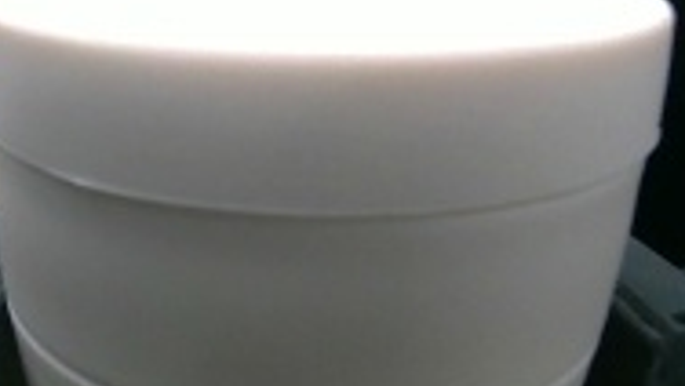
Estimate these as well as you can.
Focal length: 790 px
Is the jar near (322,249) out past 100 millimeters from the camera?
No.

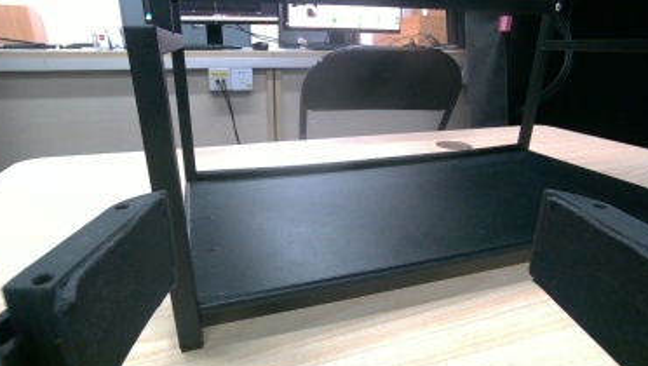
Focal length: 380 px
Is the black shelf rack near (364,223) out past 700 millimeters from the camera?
No.

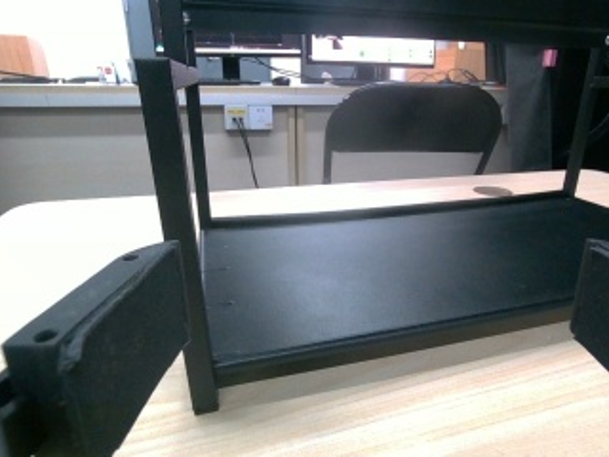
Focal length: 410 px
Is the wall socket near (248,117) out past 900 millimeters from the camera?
Yes.

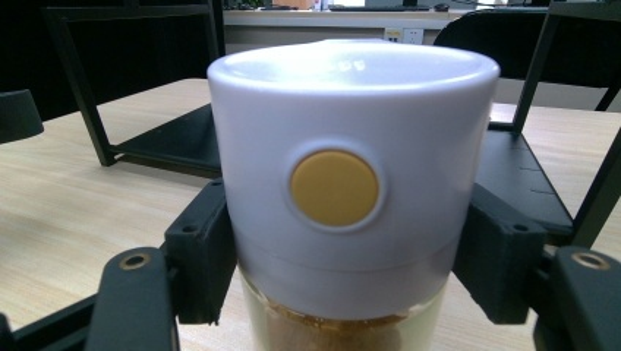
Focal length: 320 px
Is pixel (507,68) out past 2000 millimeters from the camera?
No.

